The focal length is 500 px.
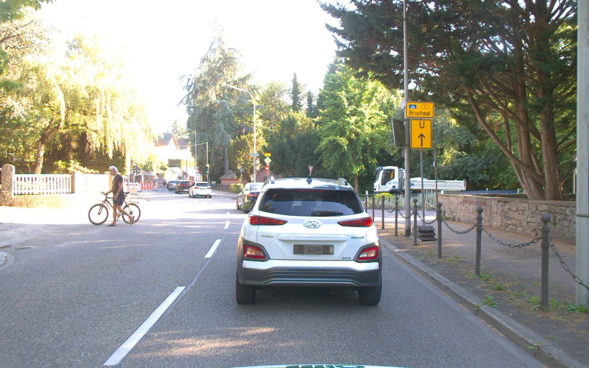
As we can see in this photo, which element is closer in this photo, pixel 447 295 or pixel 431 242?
pixel 447 295

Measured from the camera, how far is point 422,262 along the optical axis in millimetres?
9018

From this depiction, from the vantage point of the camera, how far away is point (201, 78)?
2992 inches

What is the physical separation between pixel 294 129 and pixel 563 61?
4176 centimetres

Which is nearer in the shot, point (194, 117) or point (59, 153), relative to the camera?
point (59, 153)

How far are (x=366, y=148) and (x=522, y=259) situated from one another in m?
41.5

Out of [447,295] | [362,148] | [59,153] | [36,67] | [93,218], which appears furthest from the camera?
[362,148]

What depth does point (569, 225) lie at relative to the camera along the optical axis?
441 inches

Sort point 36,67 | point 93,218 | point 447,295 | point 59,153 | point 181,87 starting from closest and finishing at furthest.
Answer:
point 447,295
point 93,218
point 36,67
point 59,153
point 181,87

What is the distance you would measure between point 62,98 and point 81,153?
29.0 ft

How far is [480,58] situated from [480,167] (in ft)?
106

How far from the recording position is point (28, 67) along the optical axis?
72.1 ft

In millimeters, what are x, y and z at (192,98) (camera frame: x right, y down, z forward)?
(-16976, -12391, 78483)

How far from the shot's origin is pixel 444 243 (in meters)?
11.7

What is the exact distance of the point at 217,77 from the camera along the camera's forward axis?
247 feet

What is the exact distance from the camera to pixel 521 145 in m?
15.3

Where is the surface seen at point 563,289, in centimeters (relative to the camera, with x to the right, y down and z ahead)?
(351, 137, 658)

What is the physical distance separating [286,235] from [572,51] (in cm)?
942

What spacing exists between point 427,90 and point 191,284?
1112 centimetres

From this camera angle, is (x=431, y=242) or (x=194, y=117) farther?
(x=194, y=117)

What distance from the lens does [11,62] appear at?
1154cm

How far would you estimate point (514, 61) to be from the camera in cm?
1494

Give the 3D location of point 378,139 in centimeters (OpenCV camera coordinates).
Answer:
(780, -386, 4889)
